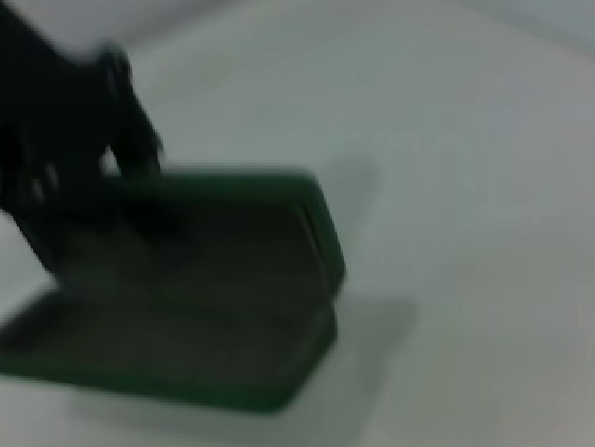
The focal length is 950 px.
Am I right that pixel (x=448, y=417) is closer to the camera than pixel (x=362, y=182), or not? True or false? True
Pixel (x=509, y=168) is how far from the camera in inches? 22.4
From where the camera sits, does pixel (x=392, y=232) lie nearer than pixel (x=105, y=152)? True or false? False
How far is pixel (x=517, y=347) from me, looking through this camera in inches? 17.5
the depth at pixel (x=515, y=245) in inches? 19.9
